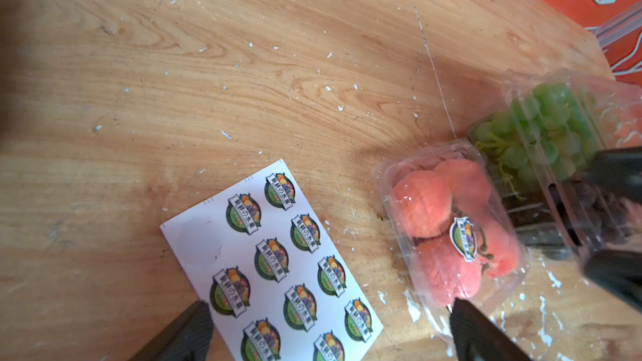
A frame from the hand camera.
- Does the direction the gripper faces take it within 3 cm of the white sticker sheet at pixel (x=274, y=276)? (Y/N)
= N
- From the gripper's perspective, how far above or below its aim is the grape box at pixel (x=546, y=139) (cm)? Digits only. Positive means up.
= +1.4
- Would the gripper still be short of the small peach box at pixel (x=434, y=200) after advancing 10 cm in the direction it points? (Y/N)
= N
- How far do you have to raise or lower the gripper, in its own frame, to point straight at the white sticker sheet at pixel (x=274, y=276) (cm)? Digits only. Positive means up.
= -2.8
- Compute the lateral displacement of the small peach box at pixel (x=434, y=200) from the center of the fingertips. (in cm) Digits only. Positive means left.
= -7.1
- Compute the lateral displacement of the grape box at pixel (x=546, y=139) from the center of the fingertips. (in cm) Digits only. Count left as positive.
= -17.2
